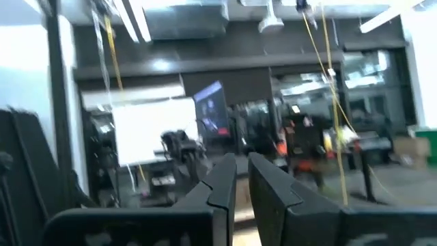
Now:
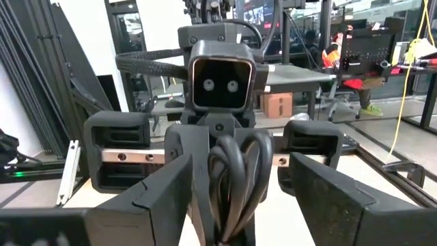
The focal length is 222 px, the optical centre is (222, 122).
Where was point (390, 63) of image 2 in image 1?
[325, 150]
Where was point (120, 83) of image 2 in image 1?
[84, 180]
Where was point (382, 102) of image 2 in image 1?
[333, 181]
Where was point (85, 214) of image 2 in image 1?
on the gripper
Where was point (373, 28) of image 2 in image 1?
[305, 124]
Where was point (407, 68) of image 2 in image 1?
[339, 152]
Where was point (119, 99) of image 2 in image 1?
hidden
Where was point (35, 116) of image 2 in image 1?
out of view
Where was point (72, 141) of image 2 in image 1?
hidden
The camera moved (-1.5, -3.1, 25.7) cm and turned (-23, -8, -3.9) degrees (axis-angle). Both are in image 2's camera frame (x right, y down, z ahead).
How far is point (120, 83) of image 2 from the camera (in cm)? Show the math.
Same point in image 1: (84, 180)
Lens distortion: small
Without the rotation = (84, 180) rotated by (23, 8, 3.9) degrees = (125, 81)
Parallax in x = 125 − 120 = 5 px, too small to triangulate
Depth by eye ≈ 333.3 cm
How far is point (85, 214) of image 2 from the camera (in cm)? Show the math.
Same point in image 1: it moves with the camera, so can't triangulate
Depth by eye ≈ 3.4 cm
